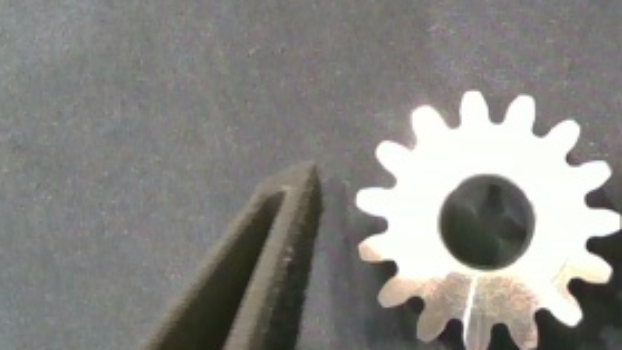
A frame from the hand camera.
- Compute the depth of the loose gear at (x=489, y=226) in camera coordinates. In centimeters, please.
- 13.5 cm.
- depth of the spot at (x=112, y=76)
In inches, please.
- 6.1 in.
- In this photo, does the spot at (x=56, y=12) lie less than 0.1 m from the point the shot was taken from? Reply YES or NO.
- NO.
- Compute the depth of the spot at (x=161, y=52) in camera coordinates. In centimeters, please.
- 15.2 cm.
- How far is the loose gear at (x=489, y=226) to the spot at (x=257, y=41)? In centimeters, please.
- 5.8 cm.
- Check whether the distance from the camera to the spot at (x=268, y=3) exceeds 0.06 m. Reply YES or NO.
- YES.
